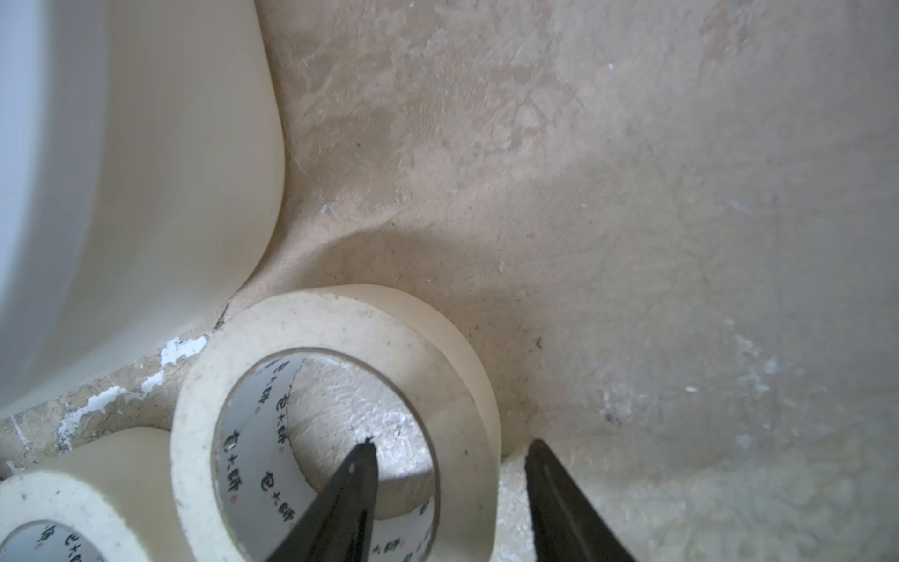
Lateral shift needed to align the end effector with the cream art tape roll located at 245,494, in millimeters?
left 77 mm

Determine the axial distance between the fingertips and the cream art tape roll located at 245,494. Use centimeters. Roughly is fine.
approximately 1 cm

